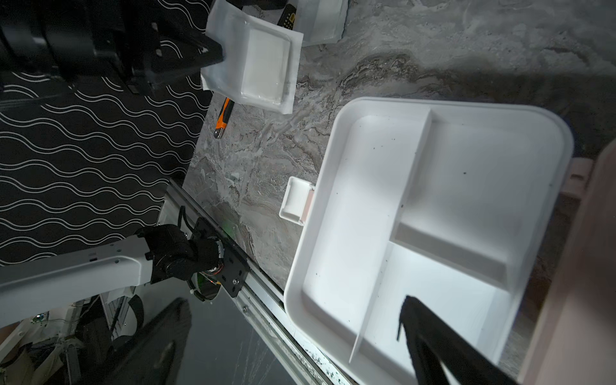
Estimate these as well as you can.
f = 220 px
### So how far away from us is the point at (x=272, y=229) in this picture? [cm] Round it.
around 41 centimetres

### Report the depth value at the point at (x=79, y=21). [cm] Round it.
around 18 centimetres

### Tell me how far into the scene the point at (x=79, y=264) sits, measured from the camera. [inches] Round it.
around 12 inches

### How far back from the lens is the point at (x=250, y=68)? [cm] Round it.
around 24 centimetres

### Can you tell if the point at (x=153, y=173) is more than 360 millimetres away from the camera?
yes

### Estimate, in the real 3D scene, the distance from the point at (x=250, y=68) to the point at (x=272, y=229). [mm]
around 255 millimetres

